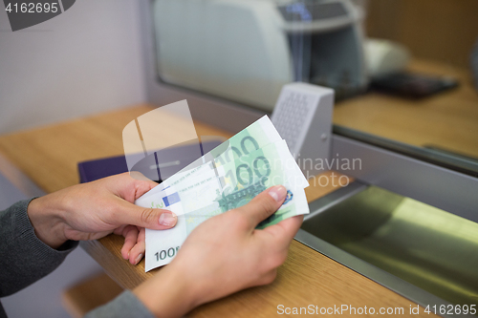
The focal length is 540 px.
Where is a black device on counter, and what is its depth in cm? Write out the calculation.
Location: (412, 84)
Endpoints: (371, 84), (457, 85)
Size in pixels = √((457 - 371)² + (85 - 84)²) = 86 px
Physical size ≈ 15.7 cm
Distance = focal length · physical size / size in pixels = 540 · 15.7 / 86 = 98.6 cm
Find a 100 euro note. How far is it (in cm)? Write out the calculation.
Location: (223, 196)
Endpoints: (146, 232), (295, 163)
Size in pixels = √((295 - 146)² + (232 - 163)²) = 164 px
Physical size ≈ 14.0 cm
Distance = focal length · physical size / size in pixels = 540 · 14.0 / 164 = 46.1 cm
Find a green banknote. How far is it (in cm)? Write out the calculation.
Location: (227, 152)
Endpoints: (143, 196), (274, 127)
Size in pixels = √((274 - 143)² + (196 - 127)²) = 148 px
Physical size ≈ 12.8 cm
Distance = focal length · physical size / size in pixels = 540 · 12.8 / 148 = 46.7 cm
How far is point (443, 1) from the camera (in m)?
1.123
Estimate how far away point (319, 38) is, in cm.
87.7
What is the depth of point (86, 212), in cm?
47.7
